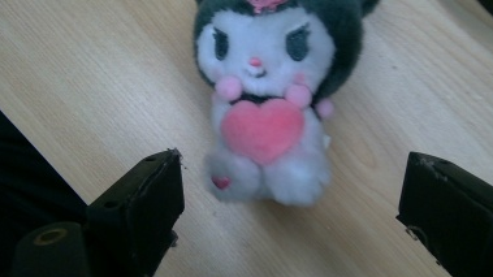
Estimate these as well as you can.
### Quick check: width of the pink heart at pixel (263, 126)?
1.1 inches

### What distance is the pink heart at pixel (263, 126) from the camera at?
4.0 inches

